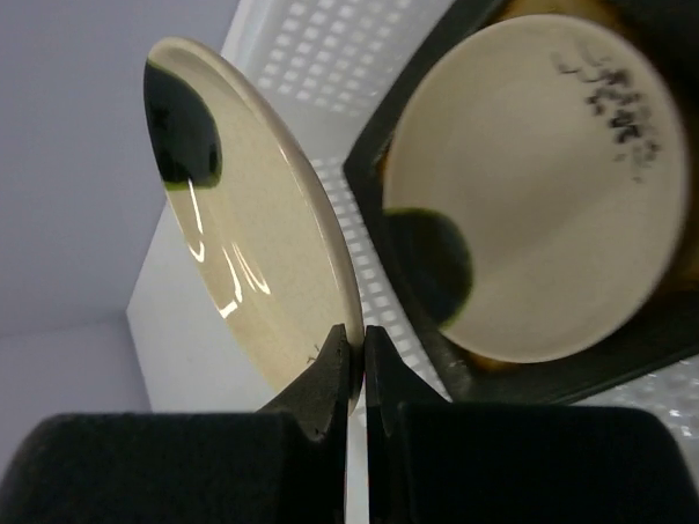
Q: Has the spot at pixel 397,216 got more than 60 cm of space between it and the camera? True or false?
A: false
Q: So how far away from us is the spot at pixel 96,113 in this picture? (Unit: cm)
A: 55.9 cm, roughly.
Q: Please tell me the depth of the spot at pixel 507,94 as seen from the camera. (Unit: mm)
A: The camera is 215 mm from the spot at pixel 507,94.
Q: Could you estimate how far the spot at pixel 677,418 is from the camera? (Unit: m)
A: Looks like 0.206 m.
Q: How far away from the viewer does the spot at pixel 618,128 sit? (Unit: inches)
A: Maybe 6.6 in.
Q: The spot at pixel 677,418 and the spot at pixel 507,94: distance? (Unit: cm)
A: Somewhere around 17.2 cm.
